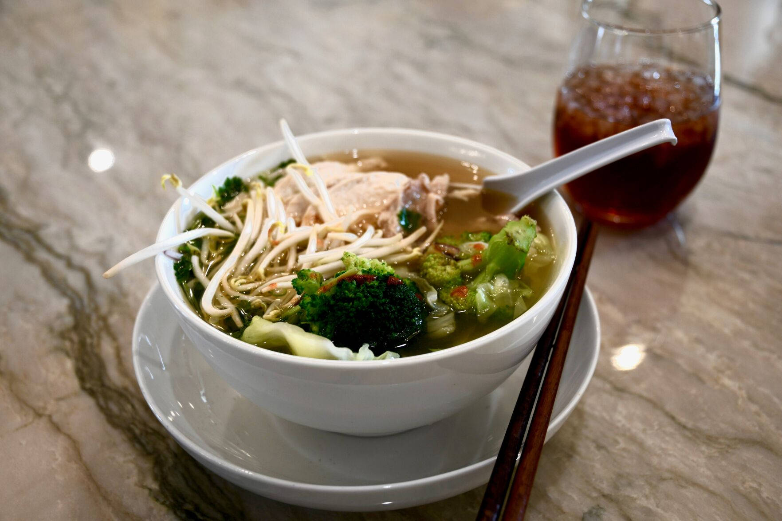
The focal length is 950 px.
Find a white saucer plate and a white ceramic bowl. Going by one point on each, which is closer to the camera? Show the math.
White saucer plate: pixel (333, 454), depth ≈ 39.4 cm
White ceramic bowl: pixel (386, 378), depth ≈ 34.6 cm
Compare the depths: 34.6 < 39.4
Closer to the camera: white ceramic bowl
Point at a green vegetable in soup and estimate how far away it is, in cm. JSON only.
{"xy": [360, 305], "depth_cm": 37.6}
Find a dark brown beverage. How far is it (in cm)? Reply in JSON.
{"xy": [627, 110], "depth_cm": 52.0}
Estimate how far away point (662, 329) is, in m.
0.483
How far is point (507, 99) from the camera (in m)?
0.712
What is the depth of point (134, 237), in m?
0.555
